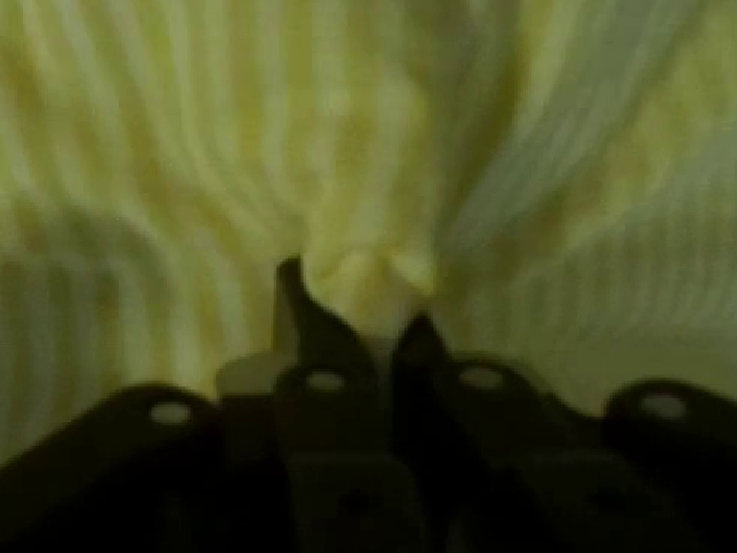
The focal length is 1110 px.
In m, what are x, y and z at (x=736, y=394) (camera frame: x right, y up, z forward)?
(0.052, -0.017, 0.177)

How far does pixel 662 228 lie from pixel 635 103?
0.061ft

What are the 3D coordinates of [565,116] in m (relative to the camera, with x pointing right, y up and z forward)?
(0.027, 0.022, 0.161)

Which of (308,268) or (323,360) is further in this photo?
(308,268)

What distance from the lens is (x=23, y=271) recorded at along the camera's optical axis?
0.561 ft

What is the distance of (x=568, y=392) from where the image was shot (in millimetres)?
178

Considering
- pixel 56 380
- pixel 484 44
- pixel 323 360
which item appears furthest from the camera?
pixel 56 380

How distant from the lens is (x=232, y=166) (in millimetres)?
160

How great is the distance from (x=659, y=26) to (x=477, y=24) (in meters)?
0.024

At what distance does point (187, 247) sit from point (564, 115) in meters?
0.057

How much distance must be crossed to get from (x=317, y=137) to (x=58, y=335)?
5.5cm

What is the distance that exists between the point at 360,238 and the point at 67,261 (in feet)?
0.157

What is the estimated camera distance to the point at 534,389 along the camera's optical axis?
0.134 m

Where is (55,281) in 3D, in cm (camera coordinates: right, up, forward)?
(-5.0, -0.1, 17.1)

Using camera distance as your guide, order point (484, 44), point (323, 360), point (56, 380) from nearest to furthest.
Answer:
1. point (323, 360)
2. point (484, 44)
3. point (56, 380)

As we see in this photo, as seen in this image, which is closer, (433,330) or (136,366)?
(433,330)

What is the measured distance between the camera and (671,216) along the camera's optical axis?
0.169m

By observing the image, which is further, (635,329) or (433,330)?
(635,329)

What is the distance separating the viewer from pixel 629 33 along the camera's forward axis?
6.20 inches

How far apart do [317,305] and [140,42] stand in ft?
0.151

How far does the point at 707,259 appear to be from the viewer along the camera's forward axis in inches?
6.73

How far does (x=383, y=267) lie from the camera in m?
0.155

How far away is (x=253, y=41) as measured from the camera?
0.507 ft
